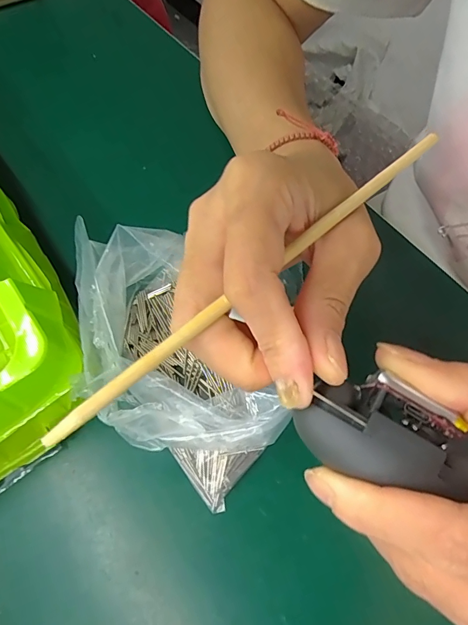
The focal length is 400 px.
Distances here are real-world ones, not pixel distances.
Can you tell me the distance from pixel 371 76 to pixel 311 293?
1.00 metres

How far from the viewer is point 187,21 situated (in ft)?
5.67

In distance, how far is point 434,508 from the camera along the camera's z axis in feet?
0.37

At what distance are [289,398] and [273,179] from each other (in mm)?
72

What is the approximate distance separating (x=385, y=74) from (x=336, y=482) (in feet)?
2.74

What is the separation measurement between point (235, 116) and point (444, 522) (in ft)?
0.76

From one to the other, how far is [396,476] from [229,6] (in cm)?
31.5

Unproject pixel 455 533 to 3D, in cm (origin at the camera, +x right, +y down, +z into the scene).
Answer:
(5.9, 5.9, 10.7)

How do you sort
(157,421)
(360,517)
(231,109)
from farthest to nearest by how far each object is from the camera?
(231,109) → (157,421) → (360,517)

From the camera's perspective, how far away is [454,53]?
0.708 feet

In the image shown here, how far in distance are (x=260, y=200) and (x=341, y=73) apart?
3.619 feet

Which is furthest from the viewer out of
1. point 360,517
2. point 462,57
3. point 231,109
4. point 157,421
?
point 231,109

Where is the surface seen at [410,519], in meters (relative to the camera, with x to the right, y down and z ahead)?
(0.049, 0.058, 0.112)

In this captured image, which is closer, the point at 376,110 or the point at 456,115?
the point at 456,115

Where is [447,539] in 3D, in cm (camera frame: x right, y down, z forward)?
(5.7, 6.1, 10.8)

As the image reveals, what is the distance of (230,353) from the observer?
135 mm

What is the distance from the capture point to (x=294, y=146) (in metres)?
0.21

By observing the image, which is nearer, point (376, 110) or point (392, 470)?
point (392, 470)

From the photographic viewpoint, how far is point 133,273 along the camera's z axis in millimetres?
226

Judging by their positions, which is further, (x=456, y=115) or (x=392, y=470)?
(x=456, y=115)

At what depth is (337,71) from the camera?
40.22 inches

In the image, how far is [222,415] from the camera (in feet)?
0.59

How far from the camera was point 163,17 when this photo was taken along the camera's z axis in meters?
0.99
